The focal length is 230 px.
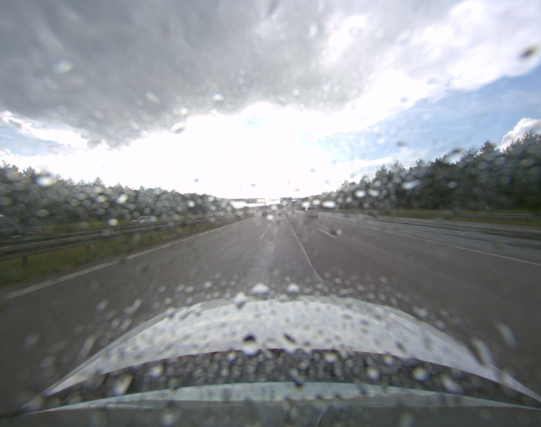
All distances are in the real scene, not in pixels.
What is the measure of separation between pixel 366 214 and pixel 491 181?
20.1 metres

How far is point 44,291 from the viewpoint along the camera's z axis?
4.98 meters

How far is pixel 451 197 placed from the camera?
40323 millimetres

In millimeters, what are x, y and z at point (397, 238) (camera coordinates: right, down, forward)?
(6088, 1181, 11030)

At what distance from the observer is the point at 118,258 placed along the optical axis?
8.01 metres

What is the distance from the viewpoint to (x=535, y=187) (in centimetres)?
2112

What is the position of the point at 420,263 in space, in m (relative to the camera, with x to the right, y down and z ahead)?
(3.97, 1.30, 6.11)

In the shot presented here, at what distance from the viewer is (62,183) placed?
6555cm

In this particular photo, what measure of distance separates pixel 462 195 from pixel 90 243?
1727 inches

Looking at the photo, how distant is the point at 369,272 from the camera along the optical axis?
5505 millimetres

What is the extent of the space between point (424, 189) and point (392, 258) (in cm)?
4402

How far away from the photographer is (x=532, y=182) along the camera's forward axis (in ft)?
69.6

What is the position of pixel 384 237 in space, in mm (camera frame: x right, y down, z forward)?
(5788, 1187, 11732)

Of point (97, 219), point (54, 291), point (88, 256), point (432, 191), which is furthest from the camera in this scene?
point (97, 219)

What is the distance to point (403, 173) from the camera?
50.1 metres

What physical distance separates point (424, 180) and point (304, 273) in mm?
47189

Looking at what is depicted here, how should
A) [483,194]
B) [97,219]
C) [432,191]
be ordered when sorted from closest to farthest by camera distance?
1. [483,194]
2. [432,191]
3. [97,219]

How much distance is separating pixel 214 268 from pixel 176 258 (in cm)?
213

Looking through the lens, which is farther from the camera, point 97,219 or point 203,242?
point 97,219

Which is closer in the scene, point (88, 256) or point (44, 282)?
point (44, 282)

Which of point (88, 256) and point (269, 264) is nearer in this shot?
point (269, 264)

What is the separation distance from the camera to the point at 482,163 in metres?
29.2

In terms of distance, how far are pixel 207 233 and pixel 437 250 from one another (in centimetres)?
1271
